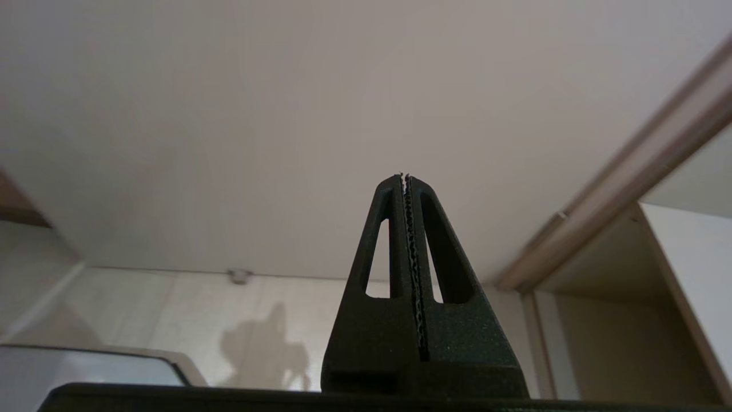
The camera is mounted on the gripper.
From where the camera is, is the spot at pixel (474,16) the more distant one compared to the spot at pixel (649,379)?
No.
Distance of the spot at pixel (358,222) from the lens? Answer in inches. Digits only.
27.9
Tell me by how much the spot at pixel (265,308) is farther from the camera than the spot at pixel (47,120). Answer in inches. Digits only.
13.2
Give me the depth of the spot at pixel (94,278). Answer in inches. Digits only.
32.4
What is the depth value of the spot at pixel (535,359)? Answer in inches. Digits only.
33.2
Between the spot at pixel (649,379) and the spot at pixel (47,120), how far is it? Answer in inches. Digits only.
48.4
